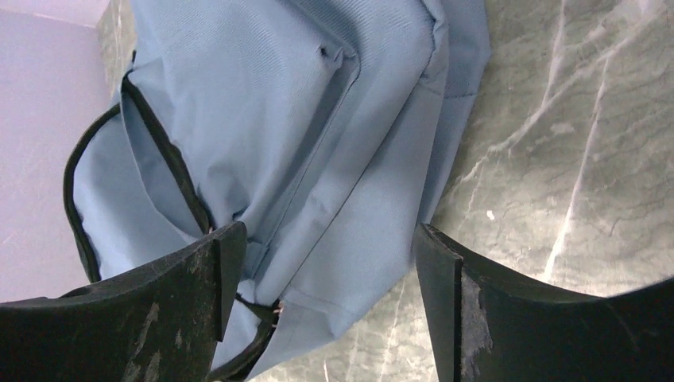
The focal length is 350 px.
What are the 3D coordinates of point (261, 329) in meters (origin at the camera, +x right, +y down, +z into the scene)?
(-0.057, 0.097, 0.240)

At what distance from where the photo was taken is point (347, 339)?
279 mm

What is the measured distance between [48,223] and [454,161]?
2.242 ft

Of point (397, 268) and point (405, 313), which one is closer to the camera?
point (397, 268)

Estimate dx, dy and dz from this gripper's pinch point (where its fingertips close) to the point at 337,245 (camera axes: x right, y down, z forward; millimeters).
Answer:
(2, 14, 53)

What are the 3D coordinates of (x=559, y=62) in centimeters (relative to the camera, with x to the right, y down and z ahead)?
(9.7, -5.7, 15.3)

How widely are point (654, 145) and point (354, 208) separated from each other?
131 mm

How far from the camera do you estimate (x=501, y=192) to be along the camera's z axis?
0.587 ft

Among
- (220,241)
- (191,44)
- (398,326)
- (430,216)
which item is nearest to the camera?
(220,241)

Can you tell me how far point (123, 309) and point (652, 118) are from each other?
0.186 meters

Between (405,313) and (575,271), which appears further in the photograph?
(405,313)

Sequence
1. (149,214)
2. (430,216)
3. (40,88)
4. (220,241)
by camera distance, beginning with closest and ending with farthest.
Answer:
(220,241), (430,216), (149,214), (40,88)

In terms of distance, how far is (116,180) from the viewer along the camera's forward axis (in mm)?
330

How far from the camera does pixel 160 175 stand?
0.261 m

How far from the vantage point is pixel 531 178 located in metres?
0.168

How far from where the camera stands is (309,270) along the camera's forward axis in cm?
21.4

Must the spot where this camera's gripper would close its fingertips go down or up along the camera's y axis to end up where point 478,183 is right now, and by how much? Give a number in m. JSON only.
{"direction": "up", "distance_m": 0.022}

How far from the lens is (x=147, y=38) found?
0.880 ft

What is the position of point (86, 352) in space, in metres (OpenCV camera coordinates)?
(-0.044, 0.028, 0.058)

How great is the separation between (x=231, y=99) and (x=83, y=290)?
0.465 feet

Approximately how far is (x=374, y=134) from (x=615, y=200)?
0.353 feet

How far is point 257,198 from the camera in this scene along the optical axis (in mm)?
198

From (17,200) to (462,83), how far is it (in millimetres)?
703

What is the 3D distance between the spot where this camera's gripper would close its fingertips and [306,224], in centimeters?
4.9

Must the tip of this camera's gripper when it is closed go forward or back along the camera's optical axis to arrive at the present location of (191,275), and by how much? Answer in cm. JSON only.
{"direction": "back", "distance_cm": 5.1}

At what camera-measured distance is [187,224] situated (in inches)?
9.40

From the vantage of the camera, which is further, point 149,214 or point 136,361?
point 149,214
